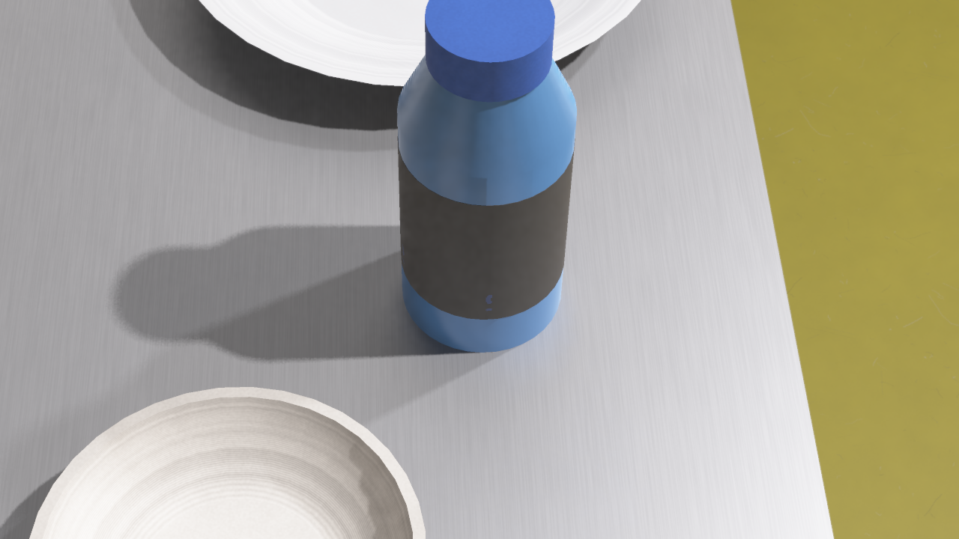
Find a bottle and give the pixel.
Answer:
(485, 174)

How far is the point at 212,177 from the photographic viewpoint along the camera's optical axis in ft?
1.69

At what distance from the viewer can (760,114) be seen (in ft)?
3.91

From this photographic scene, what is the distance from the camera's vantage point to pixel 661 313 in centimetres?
48.7

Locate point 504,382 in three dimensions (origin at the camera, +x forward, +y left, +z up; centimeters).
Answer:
(47.2, -0.7, -3.0)

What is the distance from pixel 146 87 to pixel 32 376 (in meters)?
0.11

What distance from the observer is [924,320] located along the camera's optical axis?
3.568 feet

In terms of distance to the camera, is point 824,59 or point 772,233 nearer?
point 772,233

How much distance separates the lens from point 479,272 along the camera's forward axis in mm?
450

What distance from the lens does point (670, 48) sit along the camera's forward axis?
1.804 ft

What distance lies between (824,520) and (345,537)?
0.12 meters

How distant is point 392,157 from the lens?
1.707 feet

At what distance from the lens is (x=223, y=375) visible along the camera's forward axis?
472 millimetres

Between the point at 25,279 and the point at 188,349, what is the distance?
52mm

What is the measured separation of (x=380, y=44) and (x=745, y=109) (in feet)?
0.36

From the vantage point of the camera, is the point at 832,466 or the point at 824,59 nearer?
the point at 832,466

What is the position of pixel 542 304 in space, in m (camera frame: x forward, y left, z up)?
(0.472, -0.017, -0.009)

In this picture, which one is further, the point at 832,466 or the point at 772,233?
the point at 832,466
